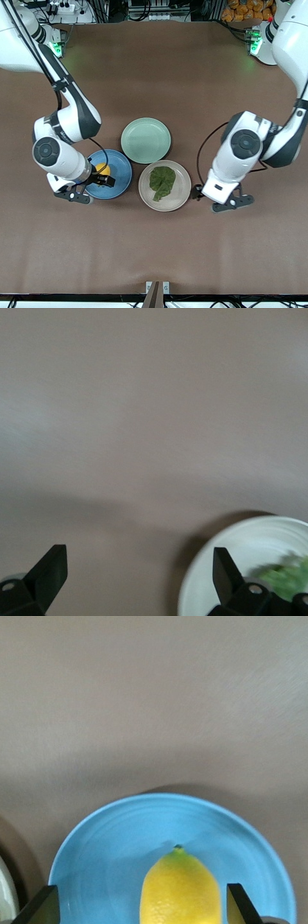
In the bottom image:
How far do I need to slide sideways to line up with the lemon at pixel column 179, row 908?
Right 2.2 cm

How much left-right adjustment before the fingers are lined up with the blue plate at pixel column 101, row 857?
Left 4.1 cm

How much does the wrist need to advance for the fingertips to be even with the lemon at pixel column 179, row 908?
Approx. 1.8 cm

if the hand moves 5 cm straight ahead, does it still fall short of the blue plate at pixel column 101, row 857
Yes

